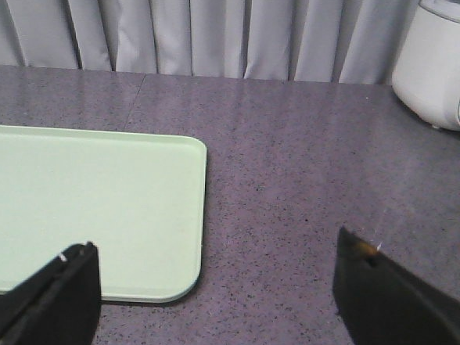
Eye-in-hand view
The off-center distance of the tray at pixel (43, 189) from the gripper centerline is 7 inches left.
Projected onto the approach axis, the distance from the fingertips to the tray comes to 12 inches.
